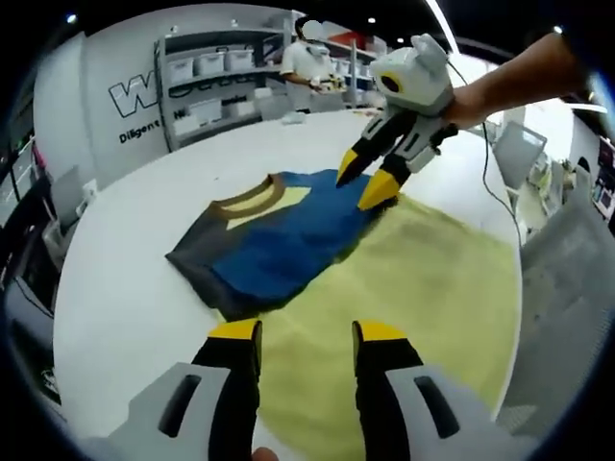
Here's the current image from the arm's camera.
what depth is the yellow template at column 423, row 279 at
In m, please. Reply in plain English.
The yellow template at column 423, row 279 lies at roughly 0.190m from the camera.

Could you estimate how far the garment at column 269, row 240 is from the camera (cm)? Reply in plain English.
The garment at column 269, row 240 appears at a camera distance of 22.9cm.

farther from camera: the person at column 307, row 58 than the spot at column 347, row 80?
no

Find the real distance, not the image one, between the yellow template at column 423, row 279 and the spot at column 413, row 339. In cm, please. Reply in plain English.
The real-world distance between the yellow template at column 423, row 279 and the spot at column 413, row 339 is approximately 7.2cm.

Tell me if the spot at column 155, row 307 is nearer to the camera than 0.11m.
no

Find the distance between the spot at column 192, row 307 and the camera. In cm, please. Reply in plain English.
The spot at column 192, row 307 has a depth from the camera of 17.0cm.

